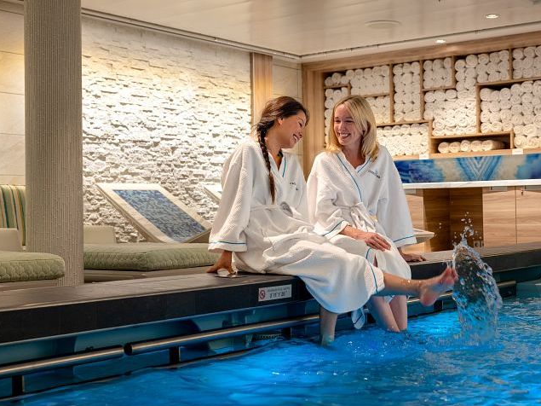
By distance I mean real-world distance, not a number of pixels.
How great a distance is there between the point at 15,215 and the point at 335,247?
13.4ft

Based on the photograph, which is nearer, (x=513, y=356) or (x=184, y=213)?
(x=513, y=356)

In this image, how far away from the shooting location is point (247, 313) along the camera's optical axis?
3.75m

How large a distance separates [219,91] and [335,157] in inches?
258

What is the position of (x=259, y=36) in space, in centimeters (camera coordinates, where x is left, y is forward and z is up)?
(14, 991, 204)

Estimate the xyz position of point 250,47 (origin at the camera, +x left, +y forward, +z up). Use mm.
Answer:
(257, 10654, 2047)

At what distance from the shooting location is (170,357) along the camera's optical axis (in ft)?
11.0

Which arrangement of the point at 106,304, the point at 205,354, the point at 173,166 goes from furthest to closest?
the point at 173,166 → the point at 205,354 → the point at 106,304

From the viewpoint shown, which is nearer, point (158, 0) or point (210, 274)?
point (210, 274)

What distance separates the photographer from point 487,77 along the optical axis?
10.3 metres

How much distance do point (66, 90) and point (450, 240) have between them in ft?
24.2

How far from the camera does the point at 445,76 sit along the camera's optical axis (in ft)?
35.2

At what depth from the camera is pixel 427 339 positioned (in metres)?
3.93

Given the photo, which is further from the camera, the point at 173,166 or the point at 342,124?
the point at 173,166

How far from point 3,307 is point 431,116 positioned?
8.84m

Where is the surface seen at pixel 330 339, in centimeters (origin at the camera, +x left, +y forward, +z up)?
(-29, 382, -64)

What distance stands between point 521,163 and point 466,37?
172 cm

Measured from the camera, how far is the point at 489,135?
10.3 meters

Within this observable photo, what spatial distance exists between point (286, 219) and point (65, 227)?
1702 mm

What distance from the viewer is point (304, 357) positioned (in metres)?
3.49

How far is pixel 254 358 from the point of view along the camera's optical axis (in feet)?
11.4

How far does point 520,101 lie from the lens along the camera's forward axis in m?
9.99

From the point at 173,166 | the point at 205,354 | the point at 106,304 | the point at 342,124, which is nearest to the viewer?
the point at 106,304
